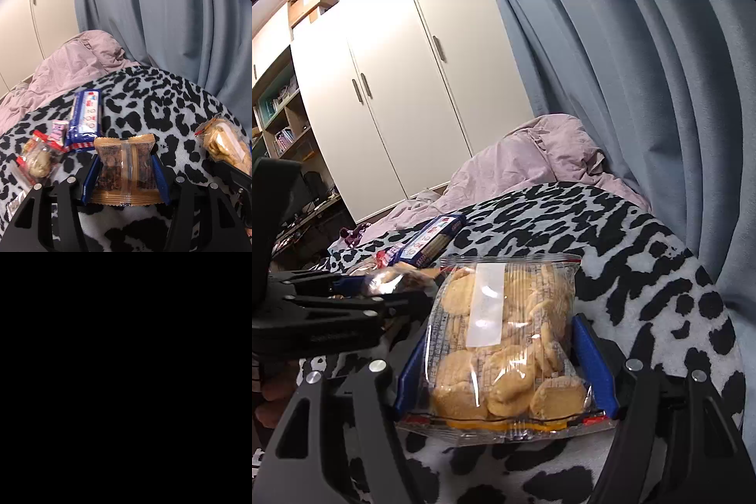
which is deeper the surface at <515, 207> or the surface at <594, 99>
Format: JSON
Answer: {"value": "surface at <594, 99>"}
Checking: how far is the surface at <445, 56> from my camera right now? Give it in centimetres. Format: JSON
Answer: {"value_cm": 90.1}
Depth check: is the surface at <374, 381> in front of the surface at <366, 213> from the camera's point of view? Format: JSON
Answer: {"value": true}
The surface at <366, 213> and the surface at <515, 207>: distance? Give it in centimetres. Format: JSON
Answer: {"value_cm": 140.6}
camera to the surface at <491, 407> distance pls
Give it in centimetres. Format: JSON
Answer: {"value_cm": 7.4}
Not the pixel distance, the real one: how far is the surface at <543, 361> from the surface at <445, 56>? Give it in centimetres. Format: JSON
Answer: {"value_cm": 137.9}
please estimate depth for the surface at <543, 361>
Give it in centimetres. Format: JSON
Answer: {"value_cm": 8.5}
